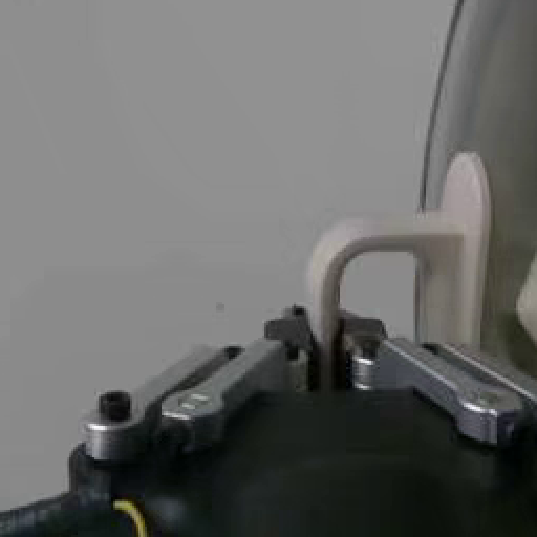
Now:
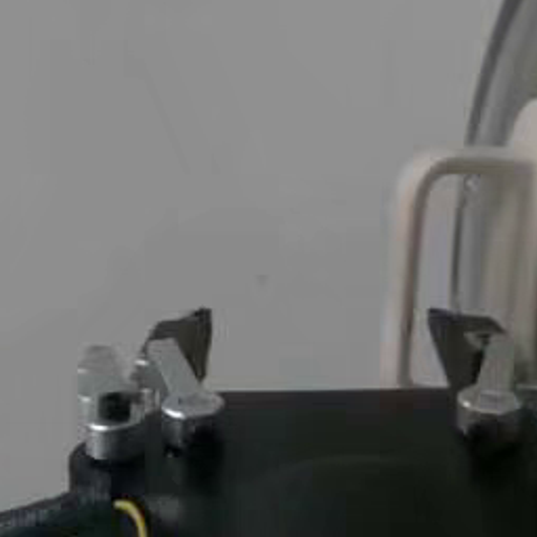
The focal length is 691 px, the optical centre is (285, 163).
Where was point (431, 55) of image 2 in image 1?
[392, 63]
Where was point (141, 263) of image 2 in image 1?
[96, 298]
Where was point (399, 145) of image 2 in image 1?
[363, 160]
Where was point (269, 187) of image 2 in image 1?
[227, 211]
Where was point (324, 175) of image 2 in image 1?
[285, 195]
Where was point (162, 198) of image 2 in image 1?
[114, 229]
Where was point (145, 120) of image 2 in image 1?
[91, 148]
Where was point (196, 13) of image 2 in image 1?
[138, 30]
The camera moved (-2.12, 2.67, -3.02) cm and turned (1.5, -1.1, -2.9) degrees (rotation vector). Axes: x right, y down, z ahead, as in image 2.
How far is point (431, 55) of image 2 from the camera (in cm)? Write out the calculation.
Same point in image 1: (392, 63)
Lens distortion: small
Without the rotation = (392, 63) rotated by (-1.5, 1.1, 2.9) degrees = (410, 87)
Disparity in y = 87 - 55 = 32 px
Pixels from centre = 87 - 163 = -76 px
Depth = (focal length × move down - pixels from centre × move ahead) / disparity = (691 × 2.67 - (-76) × (-3.02)) / 32 = (1844.97 - 229.52) / 32 = 1615.45 / 32 = 50.5 cm
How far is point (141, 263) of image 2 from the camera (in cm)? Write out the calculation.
Same point in image 1: (96, 298)
Lens distortion: small
Without the rotation = (96, 298) rotated by (-1.5, 1.1, 2.9) degrees = (102, 307)
Disparity in y = 307 - 263 = 44 px
Pixels from centre = 307 - 163 = 144 px
Depth = (focal length × move down - pixels from centre × move ahead) / disparity = (691 × 2.67 - 144 × (-3.02)) / 44 = (1844.97 - (-434.88)) / 44 = 2279.85 / 44 = 51.8 cm
